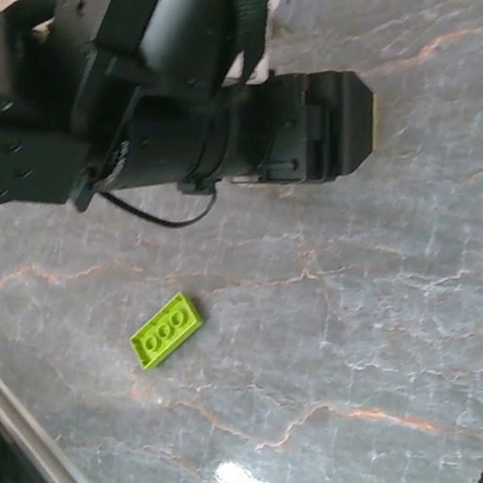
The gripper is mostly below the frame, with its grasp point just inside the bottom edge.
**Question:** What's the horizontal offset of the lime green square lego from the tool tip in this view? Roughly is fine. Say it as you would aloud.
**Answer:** left by three centimetres

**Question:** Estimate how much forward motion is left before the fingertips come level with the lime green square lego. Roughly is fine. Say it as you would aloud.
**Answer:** thirty centimetres

